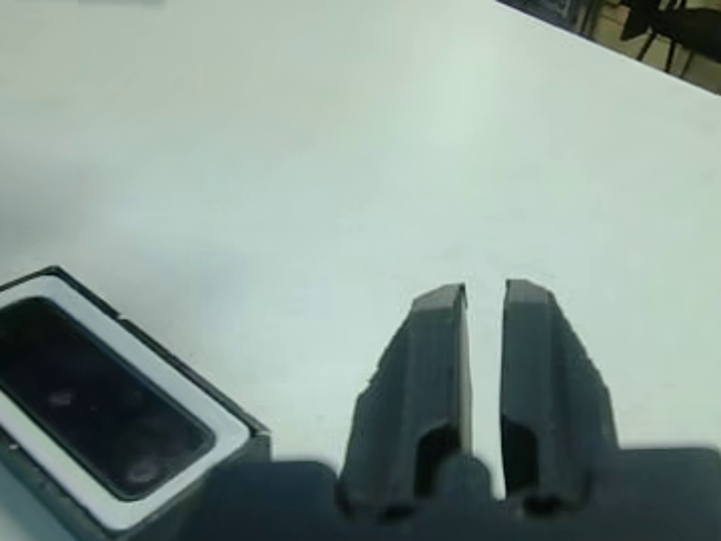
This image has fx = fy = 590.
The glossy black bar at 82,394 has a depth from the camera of 18.2 centimeters.
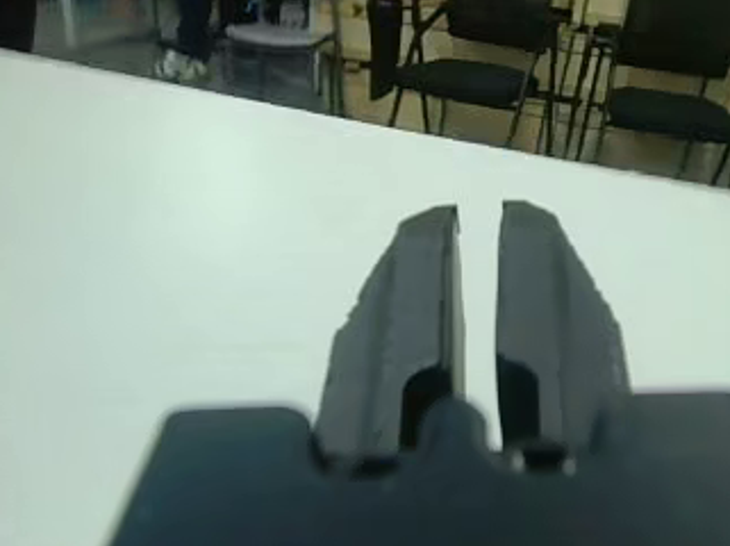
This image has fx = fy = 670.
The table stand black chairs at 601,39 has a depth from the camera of 213.3 centimeters.
